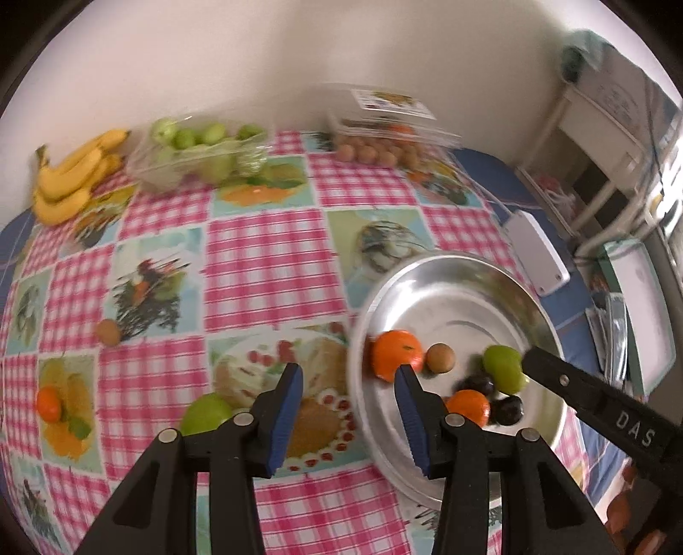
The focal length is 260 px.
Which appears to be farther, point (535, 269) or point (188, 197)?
point (535, 269)

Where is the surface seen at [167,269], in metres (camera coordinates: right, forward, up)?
(-0.172, 0.210, 0.030)

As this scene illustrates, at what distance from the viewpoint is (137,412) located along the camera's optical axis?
149mm

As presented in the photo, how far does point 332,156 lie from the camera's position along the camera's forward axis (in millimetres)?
329

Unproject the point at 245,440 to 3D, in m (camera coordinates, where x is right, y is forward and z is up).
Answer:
(-0.031, 0.068, -0.043)

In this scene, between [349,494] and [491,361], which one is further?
[491,361]

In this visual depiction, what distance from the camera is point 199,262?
219 mm

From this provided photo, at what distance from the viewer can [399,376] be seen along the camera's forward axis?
0.358ft

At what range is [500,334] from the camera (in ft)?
0.785

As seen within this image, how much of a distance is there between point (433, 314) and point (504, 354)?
0.254ft

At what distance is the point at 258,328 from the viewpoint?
203 mm

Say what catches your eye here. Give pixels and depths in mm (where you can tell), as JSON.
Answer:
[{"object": "green fruit", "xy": [205, 413], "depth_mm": 138}, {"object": "lone longan", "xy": [109, 332]}, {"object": "orange", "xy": [397, 354], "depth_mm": 179}]

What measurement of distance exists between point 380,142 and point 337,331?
288mm

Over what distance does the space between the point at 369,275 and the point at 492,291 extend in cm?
13.5

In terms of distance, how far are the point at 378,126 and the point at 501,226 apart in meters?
0.224

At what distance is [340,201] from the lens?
0.916 feet

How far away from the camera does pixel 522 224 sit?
0.941ft

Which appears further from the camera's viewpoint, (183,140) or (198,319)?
(183,140)
